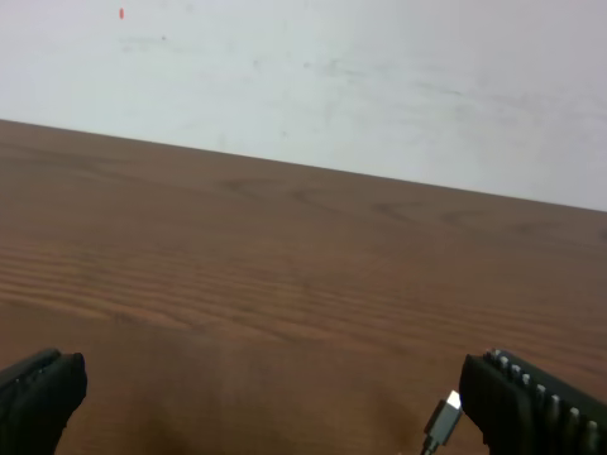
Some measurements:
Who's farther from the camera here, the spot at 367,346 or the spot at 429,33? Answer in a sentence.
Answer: The spot at 429,33 is deeper.
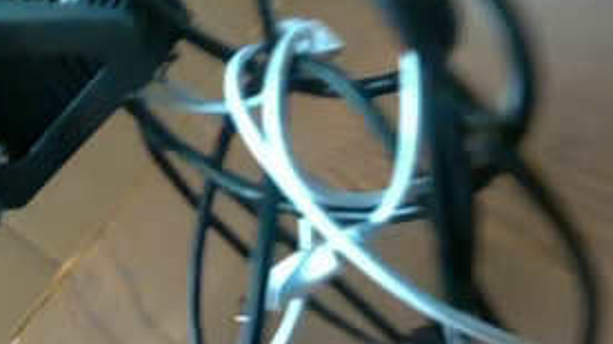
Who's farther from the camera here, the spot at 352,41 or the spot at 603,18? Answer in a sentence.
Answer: The spot at 352,41 is deeper.
